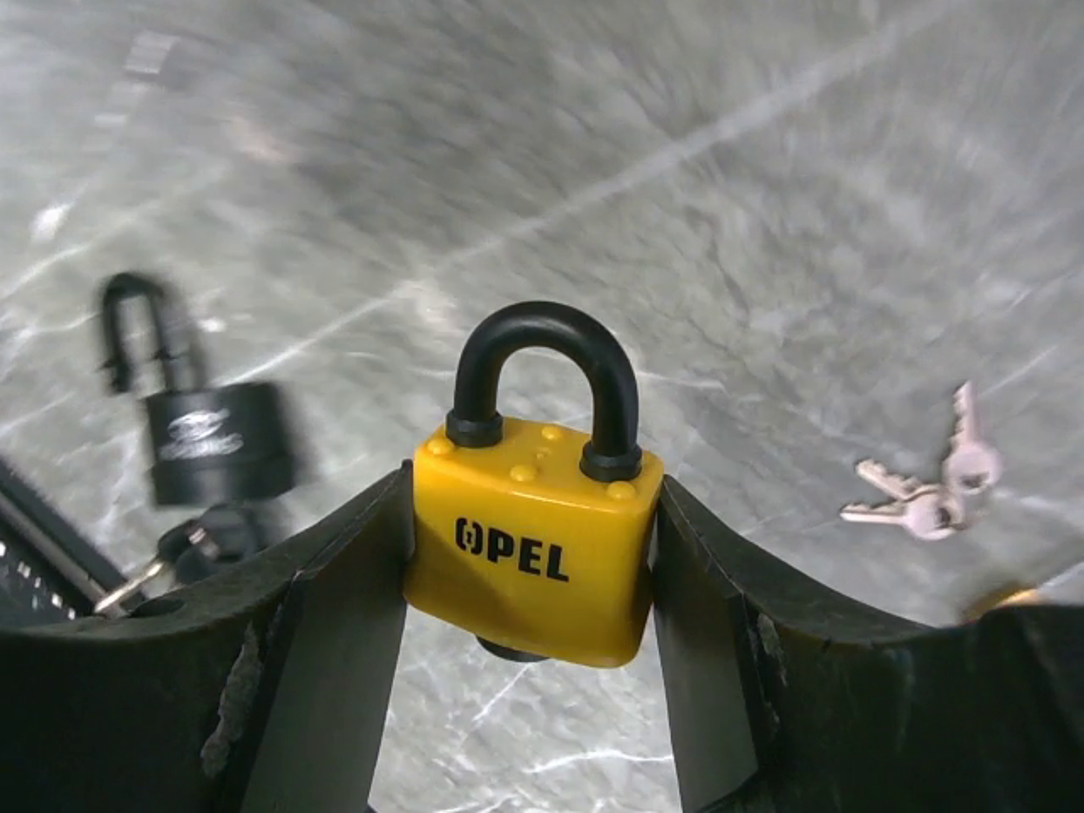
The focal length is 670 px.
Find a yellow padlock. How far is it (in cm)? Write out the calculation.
Location: (532, 512)
Endpoints: (413, 468), (657, 493)
Span in the image = sqrt((657 - 413)**2 + (493 - 468)**2) = 245 px
Real span ~ 4.5 cm
Depth = focal length * real span / span in the image = 670 * 4.5 / 245 = 12.3 cm
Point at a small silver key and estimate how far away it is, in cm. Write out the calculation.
Location: (969, 470)
Endpoints: (972, 387), (972, 493)
Span in the image = 493 - 387 = 106 px
Real span ~ 3.9 cm
Depth = focal length * real span / span in the image = 670 * 3.9 / 106 = 24.7 cm
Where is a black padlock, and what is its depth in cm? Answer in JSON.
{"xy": [221, 439], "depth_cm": 26.7}
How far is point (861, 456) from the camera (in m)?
0.25
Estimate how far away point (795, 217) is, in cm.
23.4
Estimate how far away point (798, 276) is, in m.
0.24
